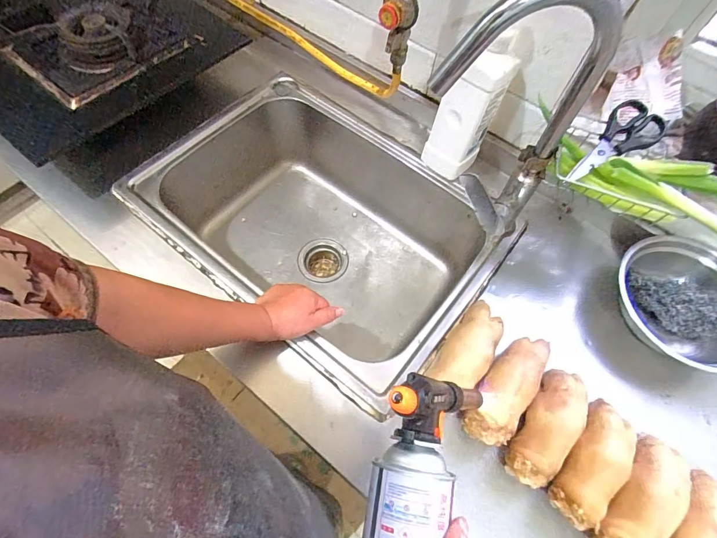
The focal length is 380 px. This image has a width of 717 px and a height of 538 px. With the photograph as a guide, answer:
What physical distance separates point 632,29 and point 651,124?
0.186 m

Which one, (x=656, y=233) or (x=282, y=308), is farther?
(x=656, y=233)

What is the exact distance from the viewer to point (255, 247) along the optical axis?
0.841 meters

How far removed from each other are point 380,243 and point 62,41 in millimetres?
670

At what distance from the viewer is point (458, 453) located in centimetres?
50.6

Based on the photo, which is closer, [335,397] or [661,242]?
[335,397]

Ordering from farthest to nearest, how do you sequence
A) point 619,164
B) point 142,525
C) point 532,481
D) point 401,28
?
point 401,28, point 619,164, point 532,481, point 142,525

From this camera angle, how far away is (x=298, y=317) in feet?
1.711

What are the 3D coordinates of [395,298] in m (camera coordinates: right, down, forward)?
(0.079, 0.062, 0.816)

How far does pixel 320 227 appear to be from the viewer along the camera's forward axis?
0.873m

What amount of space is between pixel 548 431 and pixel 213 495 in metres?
0.412

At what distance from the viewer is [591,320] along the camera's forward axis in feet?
2.105

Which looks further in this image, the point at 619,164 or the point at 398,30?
the point at 398,30

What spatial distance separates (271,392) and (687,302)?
60.5 centimetres

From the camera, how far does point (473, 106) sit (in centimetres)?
59.5

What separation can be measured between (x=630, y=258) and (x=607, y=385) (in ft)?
0.671

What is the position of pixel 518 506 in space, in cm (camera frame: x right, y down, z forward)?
(20.3, 30.2, 48.8)

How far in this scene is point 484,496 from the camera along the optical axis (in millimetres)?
489

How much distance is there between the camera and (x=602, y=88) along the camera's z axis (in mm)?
607

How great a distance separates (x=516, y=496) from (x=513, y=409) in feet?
0.398

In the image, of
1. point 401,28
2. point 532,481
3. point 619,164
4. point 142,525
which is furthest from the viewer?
point 401,28

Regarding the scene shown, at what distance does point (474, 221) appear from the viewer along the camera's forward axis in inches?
28.47

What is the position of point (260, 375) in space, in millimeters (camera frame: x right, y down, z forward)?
(-138, 150, 538)
